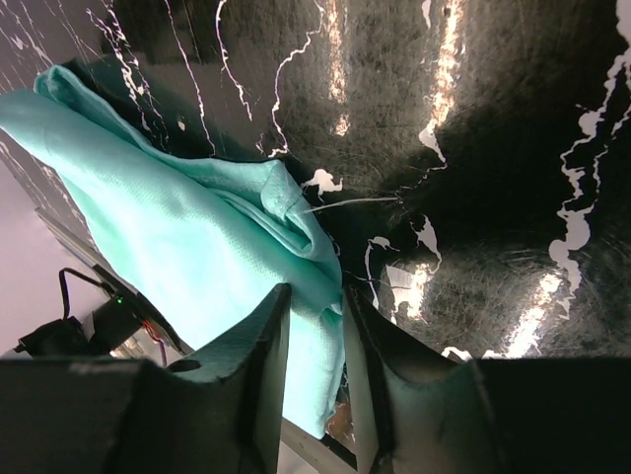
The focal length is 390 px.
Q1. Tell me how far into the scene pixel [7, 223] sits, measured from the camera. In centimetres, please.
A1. 67.6 centimetres.

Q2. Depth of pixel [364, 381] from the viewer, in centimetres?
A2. 8.1 centimetres.

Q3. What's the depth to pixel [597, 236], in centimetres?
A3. 8.8 centimetres.

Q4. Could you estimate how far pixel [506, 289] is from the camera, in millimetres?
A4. 115 millimetres.

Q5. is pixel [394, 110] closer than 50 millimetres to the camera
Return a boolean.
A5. False

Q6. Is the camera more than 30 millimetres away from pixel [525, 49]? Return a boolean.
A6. True

